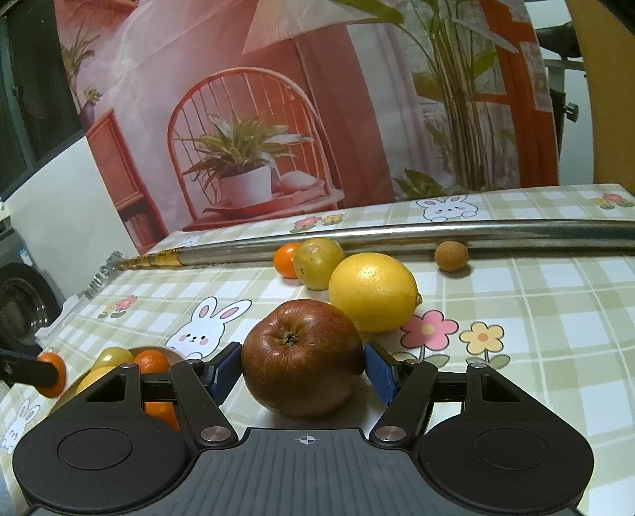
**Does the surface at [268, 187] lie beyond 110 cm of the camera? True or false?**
false

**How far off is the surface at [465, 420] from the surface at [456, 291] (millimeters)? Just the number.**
178

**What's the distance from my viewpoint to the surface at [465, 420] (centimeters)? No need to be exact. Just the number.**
6

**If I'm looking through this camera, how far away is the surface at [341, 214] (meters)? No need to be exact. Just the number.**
0.43

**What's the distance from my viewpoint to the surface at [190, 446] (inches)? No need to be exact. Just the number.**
2

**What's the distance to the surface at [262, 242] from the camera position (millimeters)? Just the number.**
350

